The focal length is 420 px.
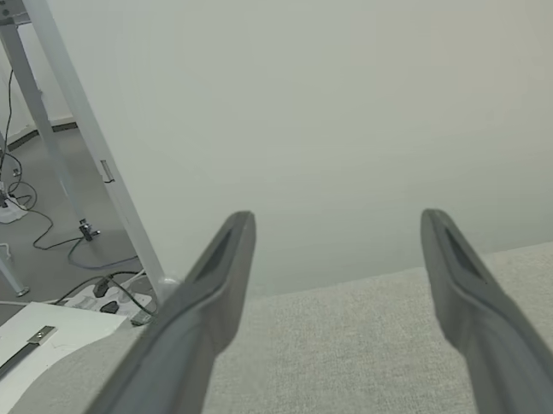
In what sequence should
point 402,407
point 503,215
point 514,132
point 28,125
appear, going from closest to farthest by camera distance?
point 402,407
point 514,132
point 503,215
point 28,125

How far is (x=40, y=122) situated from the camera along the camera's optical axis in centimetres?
125.0

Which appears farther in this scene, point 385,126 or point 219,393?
point 385,126

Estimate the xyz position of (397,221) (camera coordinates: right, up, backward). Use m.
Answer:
(0.173, -0.021, -0.582)

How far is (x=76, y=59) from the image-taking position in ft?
1.665

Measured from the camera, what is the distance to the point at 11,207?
1.603m

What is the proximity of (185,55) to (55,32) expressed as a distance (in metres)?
0.149

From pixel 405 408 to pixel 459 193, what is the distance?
0.372 m

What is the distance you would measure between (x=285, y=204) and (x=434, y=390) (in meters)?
0.353

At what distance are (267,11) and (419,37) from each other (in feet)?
0.576

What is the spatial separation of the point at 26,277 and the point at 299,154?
998 mm

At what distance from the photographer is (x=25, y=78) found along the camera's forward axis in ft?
3.896

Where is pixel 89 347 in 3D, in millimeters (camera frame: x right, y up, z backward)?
(-179, -136, -422)

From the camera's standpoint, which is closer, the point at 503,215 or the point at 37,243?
the point at 503,215

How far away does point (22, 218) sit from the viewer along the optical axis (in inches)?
61.44

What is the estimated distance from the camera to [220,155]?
1.815 ft

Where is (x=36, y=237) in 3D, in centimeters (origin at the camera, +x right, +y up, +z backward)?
(-76.5, -9.7, -141.2)

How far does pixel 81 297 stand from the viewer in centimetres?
100.9

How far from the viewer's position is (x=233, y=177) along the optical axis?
22.32 inches

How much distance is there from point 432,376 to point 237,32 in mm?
402

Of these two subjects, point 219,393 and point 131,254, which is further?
point 131,254

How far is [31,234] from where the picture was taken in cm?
144.3

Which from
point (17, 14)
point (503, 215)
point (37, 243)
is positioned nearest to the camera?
point (503, 215)
